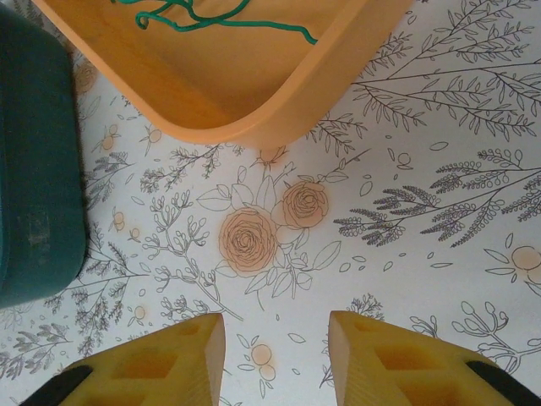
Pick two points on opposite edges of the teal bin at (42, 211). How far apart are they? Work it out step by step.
Real size ≈ 19.6 cm
Edge pixels: (43, 31), (43, 297)
Size in the image = 297 − 31 = 266 px
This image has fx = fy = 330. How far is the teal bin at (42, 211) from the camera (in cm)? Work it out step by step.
Depth = focal length × real size / size in the image = 330 × 19.6 / 266 = 24.3 cm
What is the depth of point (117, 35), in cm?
23.4
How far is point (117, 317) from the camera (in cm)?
23.3
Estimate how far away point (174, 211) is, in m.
0.22
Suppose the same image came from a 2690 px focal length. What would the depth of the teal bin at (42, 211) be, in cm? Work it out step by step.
Depth = focal length × real size / size in the image = 2690 × 19.6 / 266 = 198.2 cm
